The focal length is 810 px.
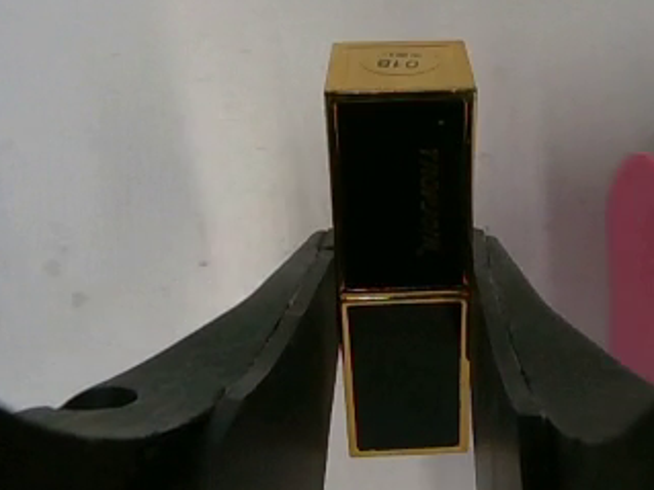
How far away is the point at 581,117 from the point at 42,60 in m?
0.24

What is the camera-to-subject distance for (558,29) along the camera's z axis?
367 millimetres

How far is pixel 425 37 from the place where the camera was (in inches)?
13.87

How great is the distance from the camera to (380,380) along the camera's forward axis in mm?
145

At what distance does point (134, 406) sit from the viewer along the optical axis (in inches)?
2.99

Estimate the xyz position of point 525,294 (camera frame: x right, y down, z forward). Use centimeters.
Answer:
(2.8, 0.7, 11.0)

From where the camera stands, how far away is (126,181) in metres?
0.33

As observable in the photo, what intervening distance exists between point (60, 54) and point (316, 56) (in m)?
0.10

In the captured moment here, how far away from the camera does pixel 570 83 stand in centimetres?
37.1

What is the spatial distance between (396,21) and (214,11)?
0.08m

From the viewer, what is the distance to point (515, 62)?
0.36 metres

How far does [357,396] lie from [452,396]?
1.7cm

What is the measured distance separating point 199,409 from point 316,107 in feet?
0.91

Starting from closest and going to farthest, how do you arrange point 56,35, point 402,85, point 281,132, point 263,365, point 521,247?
point 263,365 → point 402,85 → point 56,35 → point 281,132 → point 521,247

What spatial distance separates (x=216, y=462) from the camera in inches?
2.65

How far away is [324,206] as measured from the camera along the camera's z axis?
0.35m

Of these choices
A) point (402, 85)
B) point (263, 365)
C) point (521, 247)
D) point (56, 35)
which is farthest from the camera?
point (521, 247)

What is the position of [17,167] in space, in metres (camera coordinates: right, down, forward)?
(-0.116, -0.030, 0.320)

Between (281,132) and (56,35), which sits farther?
(281,132)

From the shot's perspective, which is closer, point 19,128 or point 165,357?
point 165,357

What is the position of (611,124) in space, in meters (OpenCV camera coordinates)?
(0.140, -0.059, 0.378)
